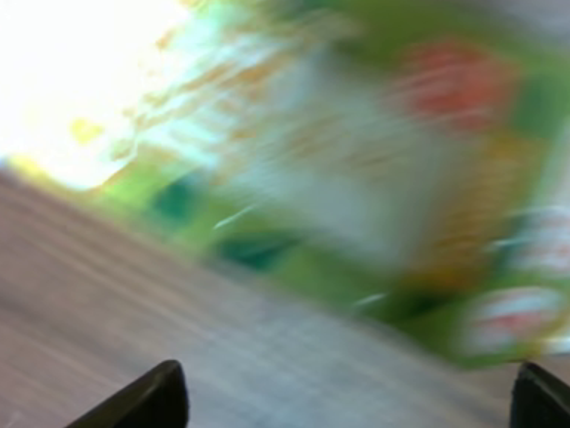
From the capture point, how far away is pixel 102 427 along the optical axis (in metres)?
0.071

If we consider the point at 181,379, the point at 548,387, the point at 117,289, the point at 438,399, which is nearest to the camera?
the point at 548,387

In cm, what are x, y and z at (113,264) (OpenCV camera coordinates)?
(-5.0, 1.5, 15.0)

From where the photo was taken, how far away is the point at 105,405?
7.8 cm

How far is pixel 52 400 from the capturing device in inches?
6.65

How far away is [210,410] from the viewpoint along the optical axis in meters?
0.152

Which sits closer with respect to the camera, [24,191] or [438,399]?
[438,399]

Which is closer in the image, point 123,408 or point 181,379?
point 123,408

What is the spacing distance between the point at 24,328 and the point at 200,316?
0.204 feet

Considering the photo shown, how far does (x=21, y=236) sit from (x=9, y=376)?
0.051 m

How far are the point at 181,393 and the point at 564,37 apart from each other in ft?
0.366

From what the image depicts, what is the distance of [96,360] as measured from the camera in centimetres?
16.0

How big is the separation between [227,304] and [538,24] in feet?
0.354

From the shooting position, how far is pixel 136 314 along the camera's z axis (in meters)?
0.151

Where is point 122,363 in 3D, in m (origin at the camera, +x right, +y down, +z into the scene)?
(-0.050, 0.047, 0.157)

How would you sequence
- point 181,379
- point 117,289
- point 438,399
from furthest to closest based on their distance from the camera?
point 117,289, point 438,399, point 181,379

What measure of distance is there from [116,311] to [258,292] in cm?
4.7

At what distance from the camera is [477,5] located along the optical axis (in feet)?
0.343

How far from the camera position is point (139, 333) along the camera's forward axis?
152mm

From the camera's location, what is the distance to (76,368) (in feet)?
0.534

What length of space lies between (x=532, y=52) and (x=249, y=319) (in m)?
0.101

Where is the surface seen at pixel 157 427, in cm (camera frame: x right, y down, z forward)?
(-2.1, 3.6, 8.5)

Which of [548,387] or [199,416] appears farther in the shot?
[199,416]
